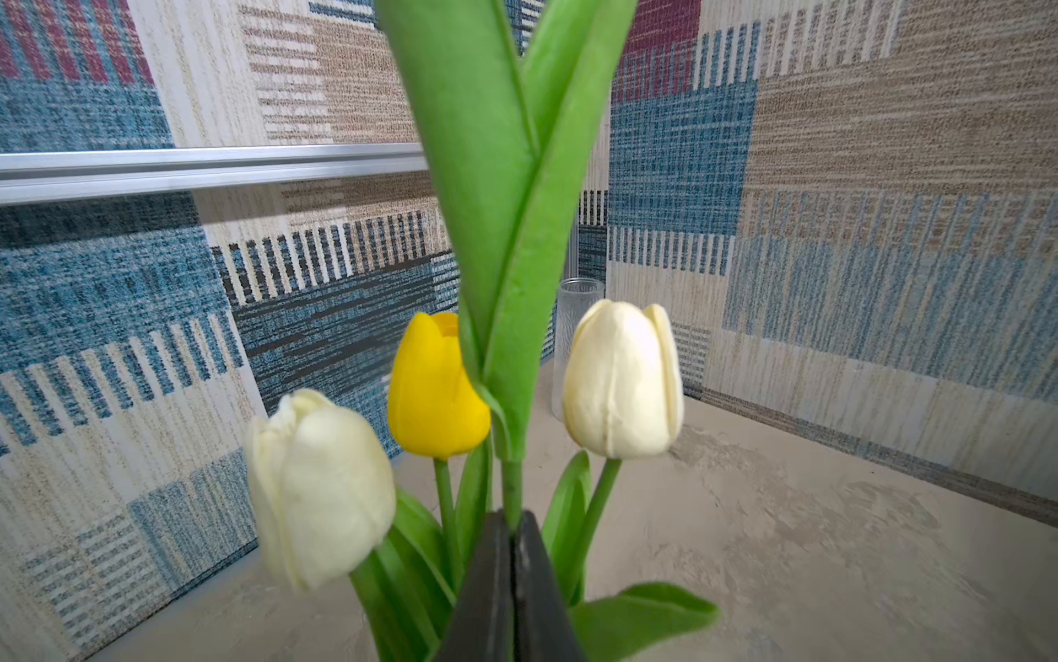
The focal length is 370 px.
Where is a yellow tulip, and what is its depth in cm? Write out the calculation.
Pixel: (438, 415)
Opposite edges: (408, 327), (451, 455)
Apparent span = √((451 - 408)² + (455 - 327)²) = 135 px
Physical span ≈ 3.9 cm
Depth = focal length · physical span / apparent span = 370 · 3.9 / 135 = 10.7 cm
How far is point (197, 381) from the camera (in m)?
0.380
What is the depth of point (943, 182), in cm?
40.3
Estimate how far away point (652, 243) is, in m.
0.651
